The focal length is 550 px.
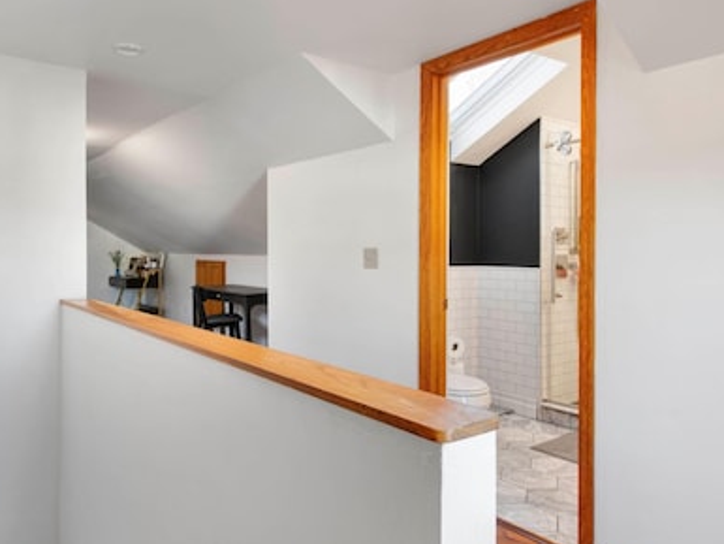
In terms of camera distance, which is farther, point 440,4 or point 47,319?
point 47,319

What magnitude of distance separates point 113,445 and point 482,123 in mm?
3257

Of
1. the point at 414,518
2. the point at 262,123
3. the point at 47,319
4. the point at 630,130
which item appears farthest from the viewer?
the point at 262,123

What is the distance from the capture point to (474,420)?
96 centimetres

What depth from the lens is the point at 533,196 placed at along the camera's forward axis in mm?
4303

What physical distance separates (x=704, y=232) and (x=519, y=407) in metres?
2.69

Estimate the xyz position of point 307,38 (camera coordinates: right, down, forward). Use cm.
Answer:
(-27, -110, 259)

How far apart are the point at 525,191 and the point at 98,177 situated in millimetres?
4342

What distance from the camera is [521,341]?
4.37 metres

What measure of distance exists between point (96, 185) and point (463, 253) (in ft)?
13.5

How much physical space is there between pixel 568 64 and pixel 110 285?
5822 millimetres

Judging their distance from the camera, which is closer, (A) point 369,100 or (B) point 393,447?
(B) point 393,447

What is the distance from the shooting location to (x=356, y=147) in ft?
10.6

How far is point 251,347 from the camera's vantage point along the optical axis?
61.6 inches

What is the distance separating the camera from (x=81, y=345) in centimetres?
248

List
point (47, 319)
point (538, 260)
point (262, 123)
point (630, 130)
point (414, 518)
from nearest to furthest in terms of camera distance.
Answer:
point (414, 518) → point (630, 130) → point (47, 319) → point (262, 123) → point (538, 260)

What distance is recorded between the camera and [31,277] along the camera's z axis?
106 inches

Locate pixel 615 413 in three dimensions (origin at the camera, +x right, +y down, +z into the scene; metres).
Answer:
(0.92, 0.52, 2.16)

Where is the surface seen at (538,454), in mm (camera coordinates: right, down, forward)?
(1070, 1132, 3563)

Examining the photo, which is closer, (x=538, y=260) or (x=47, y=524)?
(x=47, y=524)

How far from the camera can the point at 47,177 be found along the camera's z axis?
2770mm

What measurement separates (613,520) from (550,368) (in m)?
2.19

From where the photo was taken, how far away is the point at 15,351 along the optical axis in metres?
2.67
